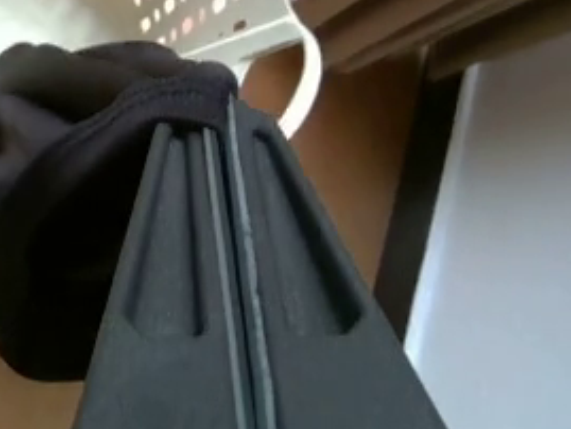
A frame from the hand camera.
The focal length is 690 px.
### What distance separates point [444, 228] from the camera, in centimetres? Roughly is fine.
92 centimetres

### What is the Euclidean distance between point [495, 168] and point [444, 228], in centimetres? Roughly is fine.
10 centimetres

### From this vantage point, how far off is point [26, 423], in centimetres? Roughly is fine.
73 centimetres

### How much distance separates the camera from point [569, 292], in centimetres? Roughly is fine.
73 centimetres

